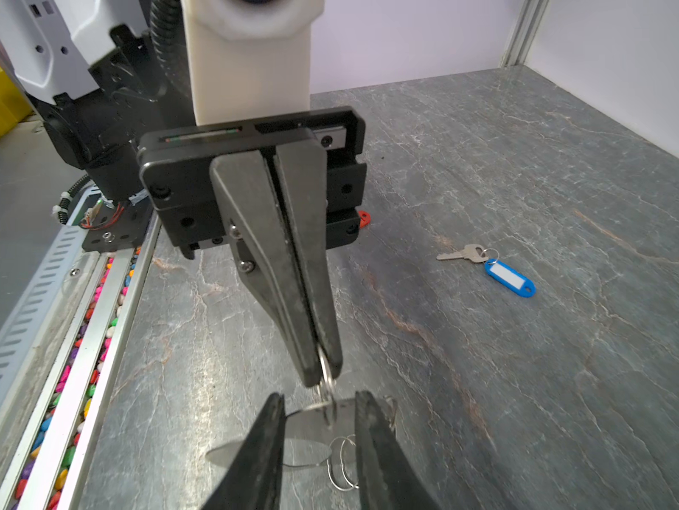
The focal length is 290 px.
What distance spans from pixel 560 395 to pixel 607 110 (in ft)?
1.664

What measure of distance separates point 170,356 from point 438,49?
2.395 feet

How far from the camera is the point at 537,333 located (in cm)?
27.0

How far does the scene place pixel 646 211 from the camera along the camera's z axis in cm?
36.1

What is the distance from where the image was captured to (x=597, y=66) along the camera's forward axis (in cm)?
52.4

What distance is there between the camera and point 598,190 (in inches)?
15.12

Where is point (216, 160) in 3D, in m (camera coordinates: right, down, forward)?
(-0.047, -0.033, 0.103)

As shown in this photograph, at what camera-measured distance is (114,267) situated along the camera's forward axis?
1.048ft

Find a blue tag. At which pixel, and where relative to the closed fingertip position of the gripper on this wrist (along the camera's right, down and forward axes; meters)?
(510, 275), offset (0.178, -0.029, 0.206)

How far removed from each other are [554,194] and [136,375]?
0.501 meters

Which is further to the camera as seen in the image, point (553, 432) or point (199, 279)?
point (199, 279)

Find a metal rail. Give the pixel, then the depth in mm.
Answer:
(64,367), 254 mm

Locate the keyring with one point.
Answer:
(329,469)

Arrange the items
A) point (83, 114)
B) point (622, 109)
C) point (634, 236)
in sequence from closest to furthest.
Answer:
point (83, 114), point (634, 236), point (622, 109)

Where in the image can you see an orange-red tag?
(365, 218)

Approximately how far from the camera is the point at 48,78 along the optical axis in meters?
0.236

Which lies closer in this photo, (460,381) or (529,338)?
(460,381)

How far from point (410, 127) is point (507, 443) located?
16.72 inches

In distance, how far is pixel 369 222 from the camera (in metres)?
0.356

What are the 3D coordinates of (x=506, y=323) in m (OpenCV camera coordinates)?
(0.151, 0.058, 0.276)

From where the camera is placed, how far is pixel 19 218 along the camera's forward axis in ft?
1.201
